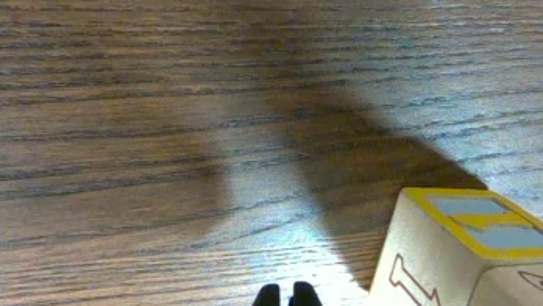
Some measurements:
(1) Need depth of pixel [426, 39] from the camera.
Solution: 0.106 metres
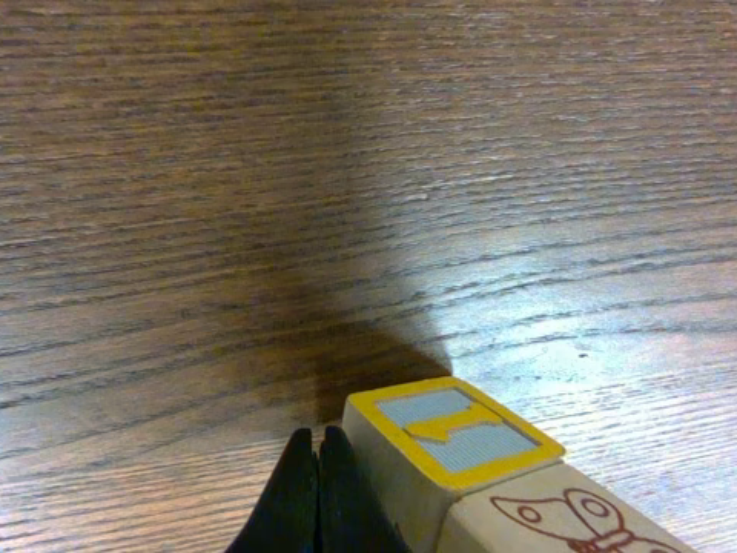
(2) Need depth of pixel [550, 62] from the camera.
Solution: 0.100 metres
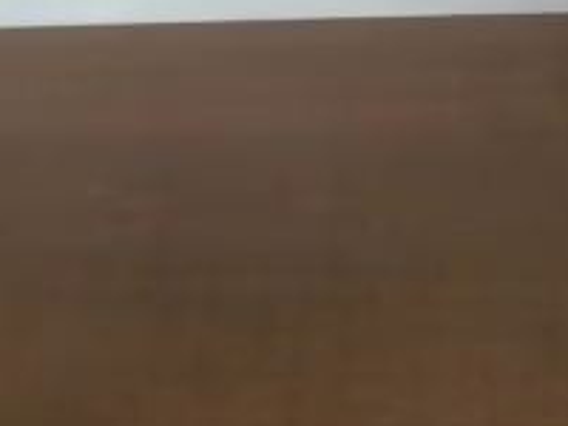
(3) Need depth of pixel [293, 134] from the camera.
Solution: 0.491 metres
